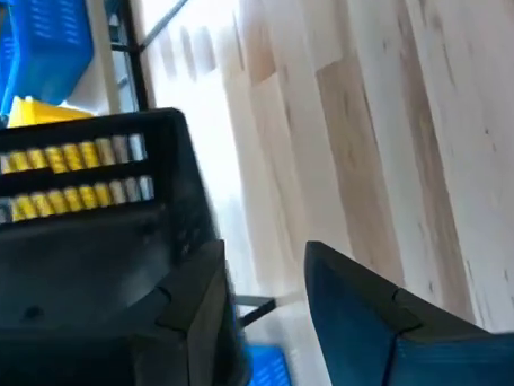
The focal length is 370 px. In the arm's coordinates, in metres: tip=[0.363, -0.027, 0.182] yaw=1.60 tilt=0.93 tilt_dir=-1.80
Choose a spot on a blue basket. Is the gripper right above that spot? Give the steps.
Blue basket: at (264, 356)
Going straight down, the gripper lands at: (502, 198)
Gap right in the image ~ -0.199 m
Gap up in the image ~ -0.195 m
Image right, in the arm's axes = (cos(yaw), sin(yaw)) = (cos(1.60), sin(1.60)) = (-0.029, 1.000)
Image up, in the arm's axes = (-sin(yaw), cos(yaw)) = (-1.000, -0.029)
Move = gap right * image right + gap up * image up = -0.199 * (-0.029, 1.000) + (-0.195) * (-1.000, -0.029) = (0.201, -0.193) m
Goal = tip + move = (0.363, -0.027) + (0.201, -0.193) = (0.564, -0.220) m
Length of the move = sqrt(0.201**2 + (-0.193)**2) = 0.279 m
Lined up (within 0.02 m)? 0.279 >= 0.02, so no
